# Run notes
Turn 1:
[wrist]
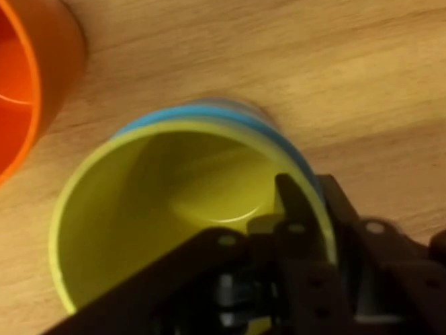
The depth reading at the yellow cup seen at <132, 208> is 0.206 metres.
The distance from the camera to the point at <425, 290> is 0.096 metres.
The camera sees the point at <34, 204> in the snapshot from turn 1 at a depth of 0.247 metres.
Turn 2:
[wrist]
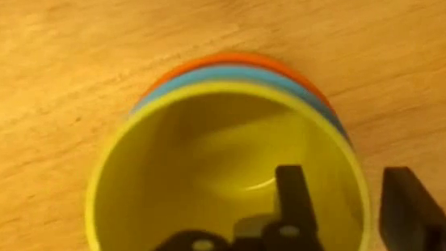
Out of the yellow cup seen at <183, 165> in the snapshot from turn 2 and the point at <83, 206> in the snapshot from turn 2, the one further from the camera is the point at <83, 206> in the snapshot from turn 2.
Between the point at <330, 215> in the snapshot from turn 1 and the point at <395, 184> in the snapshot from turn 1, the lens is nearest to the point at <330, 215> in the snapshot from turn 1.
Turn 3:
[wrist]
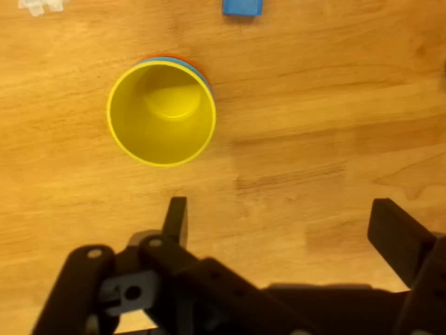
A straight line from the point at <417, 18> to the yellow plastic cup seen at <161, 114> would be 0.275 metres long.
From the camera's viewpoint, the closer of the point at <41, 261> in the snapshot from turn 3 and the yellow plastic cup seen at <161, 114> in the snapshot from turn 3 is the yellow plastic cup seen at <161, 114> in the snapshot from turn 3.
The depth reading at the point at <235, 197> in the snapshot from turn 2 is 0.257 metres.
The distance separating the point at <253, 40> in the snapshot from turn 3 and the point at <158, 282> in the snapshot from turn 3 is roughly 0.294 metres.
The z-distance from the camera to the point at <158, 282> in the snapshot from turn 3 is 0.110 metres.
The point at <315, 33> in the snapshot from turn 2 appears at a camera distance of 0.271 metres.
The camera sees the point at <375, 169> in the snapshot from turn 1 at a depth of 0.236 metres.
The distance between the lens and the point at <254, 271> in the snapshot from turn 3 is 0.472 metres.
